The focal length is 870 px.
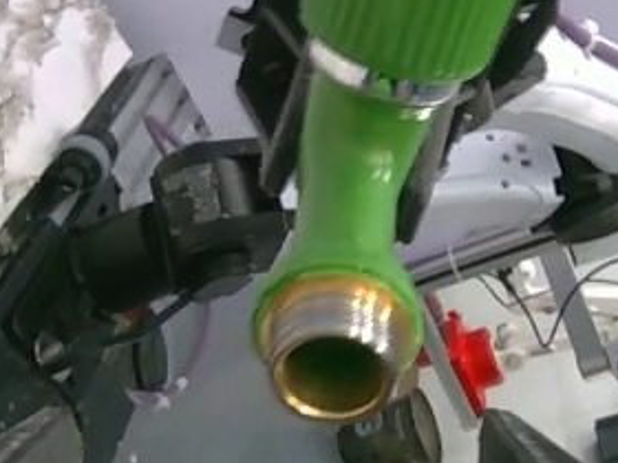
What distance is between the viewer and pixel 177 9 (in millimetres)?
811

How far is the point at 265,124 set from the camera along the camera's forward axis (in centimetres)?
22.9

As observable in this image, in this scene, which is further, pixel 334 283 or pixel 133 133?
pixel 133 133

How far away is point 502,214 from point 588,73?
0.138m

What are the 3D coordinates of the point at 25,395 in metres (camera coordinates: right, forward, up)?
(-0.160, 0.481, -0.093)

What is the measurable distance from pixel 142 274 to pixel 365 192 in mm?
400

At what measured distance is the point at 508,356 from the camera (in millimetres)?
1560

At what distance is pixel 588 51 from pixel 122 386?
1.154 feet

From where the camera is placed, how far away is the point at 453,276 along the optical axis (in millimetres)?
884

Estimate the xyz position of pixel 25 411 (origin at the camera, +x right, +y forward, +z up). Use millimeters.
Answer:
(-158, 476, -100)

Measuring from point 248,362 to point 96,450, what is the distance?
0.859ft

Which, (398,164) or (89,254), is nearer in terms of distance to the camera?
(398,164)

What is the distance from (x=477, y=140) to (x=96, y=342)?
27.4cm

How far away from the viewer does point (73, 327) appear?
536mm

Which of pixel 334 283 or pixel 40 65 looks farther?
pixel 40 65

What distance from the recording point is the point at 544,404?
2929mm

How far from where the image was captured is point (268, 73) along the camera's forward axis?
0.804 feet

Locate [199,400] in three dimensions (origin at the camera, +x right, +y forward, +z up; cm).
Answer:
(-8.4, 66.1, -13.1)

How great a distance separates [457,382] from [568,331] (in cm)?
60.3

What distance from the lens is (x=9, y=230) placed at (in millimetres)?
526

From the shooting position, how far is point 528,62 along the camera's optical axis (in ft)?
1.275

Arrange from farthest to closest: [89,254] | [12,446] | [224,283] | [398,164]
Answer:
1. [89,254]
2. [224,283]
3. [398,164]
4. [12,446]

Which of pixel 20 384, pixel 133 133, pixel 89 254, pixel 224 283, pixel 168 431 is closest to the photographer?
pixel 20 384
